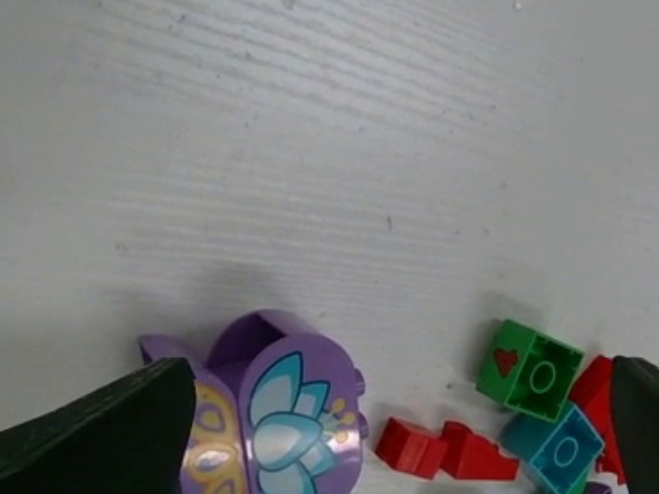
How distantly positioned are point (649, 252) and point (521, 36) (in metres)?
0.122

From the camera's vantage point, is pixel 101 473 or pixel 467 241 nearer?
pixel 101 473

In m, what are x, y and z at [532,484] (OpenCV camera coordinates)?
(0.092, 0.108, 0.306)

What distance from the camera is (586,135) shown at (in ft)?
0.933

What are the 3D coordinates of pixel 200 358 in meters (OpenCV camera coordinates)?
(-0.041, 0.036, 0.231)

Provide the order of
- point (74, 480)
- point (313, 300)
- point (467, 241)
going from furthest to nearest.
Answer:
point (467, 241) → point (313, 300) → point (74, 480)

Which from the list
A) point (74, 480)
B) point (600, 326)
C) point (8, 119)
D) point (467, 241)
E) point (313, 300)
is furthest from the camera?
point (600, 326)

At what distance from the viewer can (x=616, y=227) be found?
30.1 cm

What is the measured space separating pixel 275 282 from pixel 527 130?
0.380ft

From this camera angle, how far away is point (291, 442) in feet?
0.703

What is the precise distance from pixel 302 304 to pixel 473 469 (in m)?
0.098

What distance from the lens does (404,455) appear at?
255 mm

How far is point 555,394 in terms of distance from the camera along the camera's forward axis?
27.4 cm

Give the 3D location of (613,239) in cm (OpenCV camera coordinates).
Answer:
(12.6, -0.4, 30.1)

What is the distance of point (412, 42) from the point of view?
0.802 feet

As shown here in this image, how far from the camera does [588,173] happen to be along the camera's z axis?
0.288 m

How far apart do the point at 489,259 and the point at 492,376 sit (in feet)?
0.152

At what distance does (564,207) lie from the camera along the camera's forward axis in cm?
28.6

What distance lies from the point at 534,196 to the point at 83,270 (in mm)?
168

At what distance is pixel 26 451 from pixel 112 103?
13.1cm

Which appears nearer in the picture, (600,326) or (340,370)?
(340,370)

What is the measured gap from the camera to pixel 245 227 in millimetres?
230

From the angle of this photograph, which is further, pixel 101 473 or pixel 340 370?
pixel 340 370
